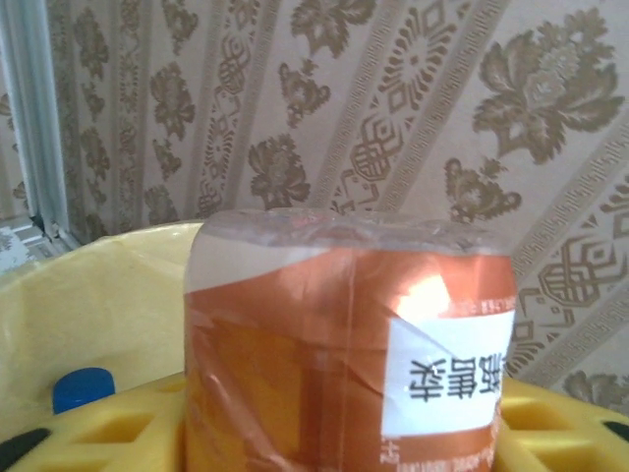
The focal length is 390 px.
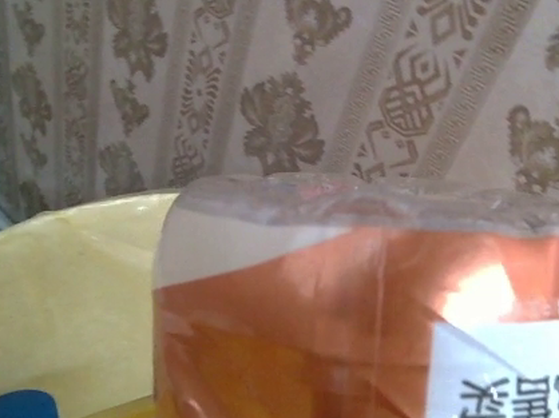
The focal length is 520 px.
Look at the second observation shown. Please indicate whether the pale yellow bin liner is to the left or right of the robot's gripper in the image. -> left
